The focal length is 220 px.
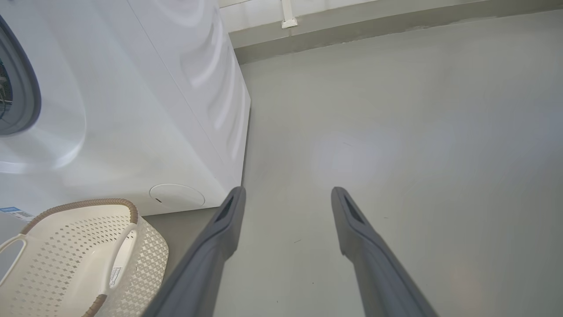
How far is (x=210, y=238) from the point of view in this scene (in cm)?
7.5

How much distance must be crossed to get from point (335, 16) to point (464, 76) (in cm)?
56.7

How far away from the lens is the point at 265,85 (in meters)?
0.799

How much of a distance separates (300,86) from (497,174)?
563mm

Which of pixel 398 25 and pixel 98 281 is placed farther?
pixel 398 25

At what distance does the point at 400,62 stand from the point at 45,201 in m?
1.009

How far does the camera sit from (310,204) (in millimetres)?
435

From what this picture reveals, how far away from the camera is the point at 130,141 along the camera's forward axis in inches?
12.13

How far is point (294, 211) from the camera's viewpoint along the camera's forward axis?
0.431 meters

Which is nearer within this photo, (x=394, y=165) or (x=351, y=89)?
(x=394, y=165)

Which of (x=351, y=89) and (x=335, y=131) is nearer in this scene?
(x=335, y=131)

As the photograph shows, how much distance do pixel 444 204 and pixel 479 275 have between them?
0.387ft

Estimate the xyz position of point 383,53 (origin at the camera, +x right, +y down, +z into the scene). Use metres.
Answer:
(0.371, -0.372, 0.771)

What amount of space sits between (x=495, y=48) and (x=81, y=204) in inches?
46.26

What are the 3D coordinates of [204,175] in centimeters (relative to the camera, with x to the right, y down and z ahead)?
(-12.9, 3.2, 36.9)

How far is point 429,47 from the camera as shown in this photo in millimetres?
735

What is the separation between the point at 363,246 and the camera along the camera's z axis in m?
0.073

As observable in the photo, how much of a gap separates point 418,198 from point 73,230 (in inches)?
27.27

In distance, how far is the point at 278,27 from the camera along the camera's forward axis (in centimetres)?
95.4

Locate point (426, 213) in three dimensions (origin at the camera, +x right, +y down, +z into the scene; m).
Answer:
(0.257, 0.099, 0.375)

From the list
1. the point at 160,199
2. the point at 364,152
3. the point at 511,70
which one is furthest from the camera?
the point at 511,70

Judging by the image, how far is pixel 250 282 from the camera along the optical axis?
0.361 metres

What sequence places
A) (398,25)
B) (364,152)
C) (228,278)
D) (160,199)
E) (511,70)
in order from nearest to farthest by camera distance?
(228,278)
(160,199)
(364,152)
(511,70)
(398,25)
